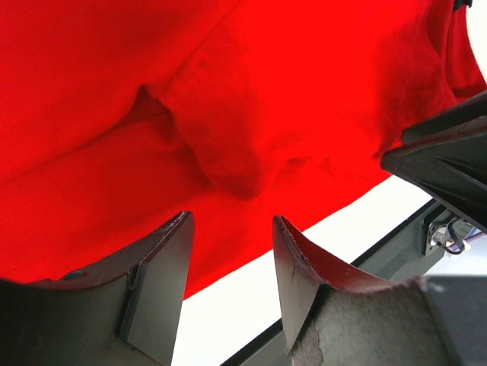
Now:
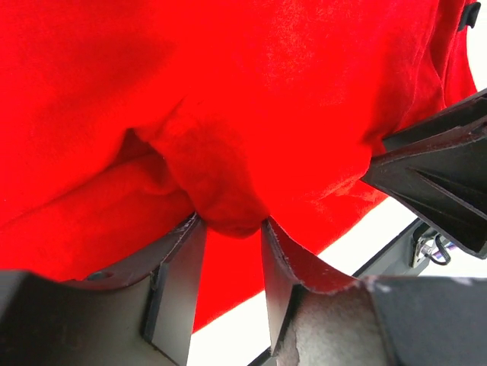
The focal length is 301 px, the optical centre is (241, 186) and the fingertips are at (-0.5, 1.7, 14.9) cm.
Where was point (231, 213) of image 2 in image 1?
[237, 178]
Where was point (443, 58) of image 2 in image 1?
[441, 36]
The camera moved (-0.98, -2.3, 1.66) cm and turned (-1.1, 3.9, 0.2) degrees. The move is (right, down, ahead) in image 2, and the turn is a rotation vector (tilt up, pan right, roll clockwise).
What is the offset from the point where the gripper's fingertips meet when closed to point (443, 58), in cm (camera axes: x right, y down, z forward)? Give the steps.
In image 1: (441, 36)
Lens distortion: small
Corrected for the turn = (441, 36) rotated by (1.1, -3.9, -0.2) degrees = (414, 34)
Shift in x = 414 − 443 = -29 px
Pixels from centre = 414 − 241 = 173 px
Depth = (focal length × move right − pixels from centre × move ahead) ÷ shift = (301 × (-0.98) − 173 × 1.66) ÷ (-29) = (-294.98 − 287.18) ÷ (-29) = -582.16 ÷ (-29) = 20.1 cm
Right of the camera ≈ 13.7 cm
Down from the camera ≈ -8.7 cm
Offset = (right, down, depth) − fingertips = (13.7, -8.7, 20.1) − (-0.5, 1.7, 14.9) = (14.2, -10.4, 5.2) cm
Between the fingers? no
